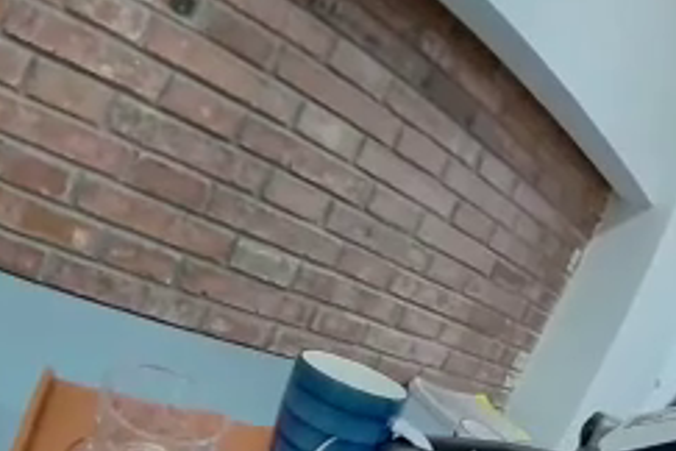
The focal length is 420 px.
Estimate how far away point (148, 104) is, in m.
0.50
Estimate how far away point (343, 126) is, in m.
0.64
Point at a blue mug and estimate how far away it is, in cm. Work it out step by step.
Position in the image: (338, 407)
Endpoints: (279, 417), (379, 450)
Span in pixels = √((379 − 279)² + (450 − 417)²) = 105 px
Physical span ≈ 6.0 cm
Distance = focal length × physical span / span in pixels = 420 × 6.0 / 105 = 24.0 cm
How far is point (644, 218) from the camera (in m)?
0.94
